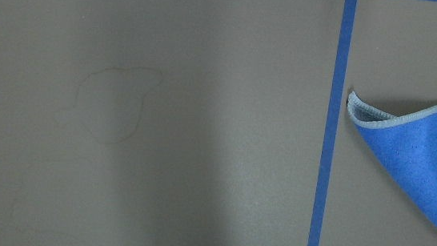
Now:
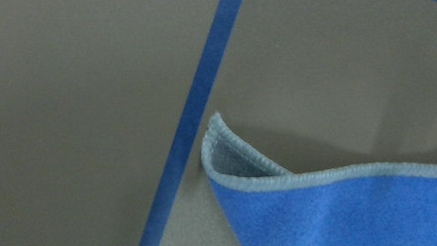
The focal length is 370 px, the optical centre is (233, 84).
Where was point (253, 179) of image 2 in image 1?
[384, 121]
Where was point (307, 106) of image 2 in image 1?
[401, 78]
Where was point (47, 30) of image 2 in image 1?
[249, 66]
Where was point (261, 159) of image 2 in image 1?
[380, 113]
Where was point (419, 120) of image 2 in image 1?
out of view
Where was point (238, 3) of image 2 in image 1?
[351, 29]
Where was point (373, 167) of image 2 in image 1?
out of view
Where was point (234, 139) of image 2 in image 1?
[363, 105]
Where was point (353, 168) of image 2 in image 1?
[436, 107]
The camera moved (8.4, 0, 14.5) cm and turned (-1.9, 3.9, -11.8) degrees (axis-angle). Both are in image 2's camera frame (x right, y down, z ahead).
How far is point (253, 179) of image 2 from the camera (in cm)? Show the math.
Match in image 1: (384, 121)
Lens distortion: small
Corrected for the turn = (384, 121) rotated by (1.9, -3.9, 11.8) degrees = (346, 135)
Disparity in x = 346 − 253 = 93 px
Pixels from centre = 346 − 233 = 113 px
Depth = (focal length × move right − pixels from centre × move ahead) ÷ disparity = (370 × 8.4 − 113 × 14.5) ÷ 93 = (3108 − 1638.5) ÷ 93 = 1469.5 ÷ 93 = 15.8 cm
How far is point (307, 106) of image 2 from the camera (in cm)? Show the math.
Match in image 1: (401, 78)
Lens distortion: small
Corrected for the turn = (401, 78) rotated by (1.9, -3.9, 11.8) degrees = (371, 97)
Disparity in x = 371 − 307 = 64 px
Pixels from centre = 371 − 233 = 138 px
Depth = (focal length × move right − pixels from centre × move ahead) ÷ disparity = (370 × 8.4 − 138 × 14.5) ÷ 64 = (3108 − 2001) ÷ 64 = 1107 ÷ 64 = 17.3 cm
